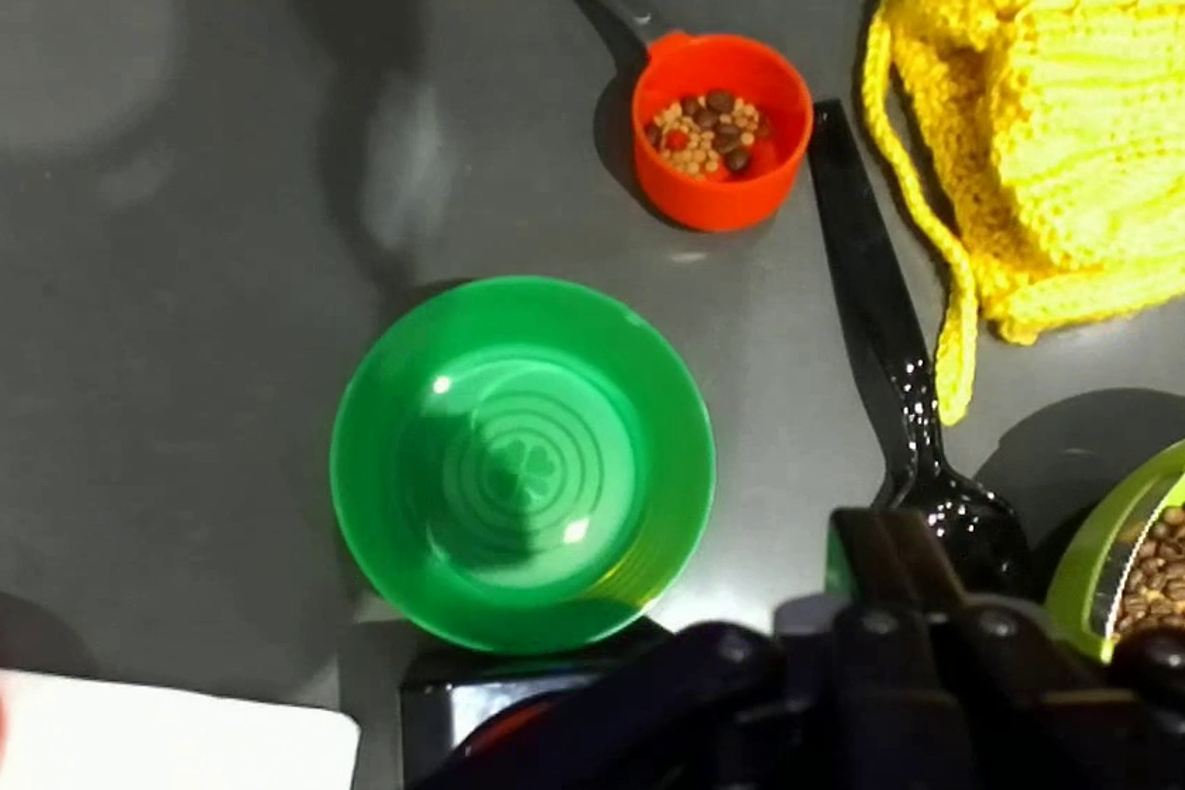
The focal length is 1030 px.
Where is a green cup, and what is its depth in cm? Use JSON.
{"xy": [522, 460], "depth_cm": 36.8}
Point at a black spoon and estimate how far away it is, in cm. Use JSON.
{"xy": [872, 278], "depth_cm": 39.4}
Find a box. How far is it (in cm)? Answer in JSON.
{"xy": [429, 721], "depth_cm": 28.9}
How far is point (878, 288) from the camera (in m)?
0.39
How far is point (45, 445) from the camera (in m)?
0.34
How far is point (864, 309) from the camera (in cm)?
39.2
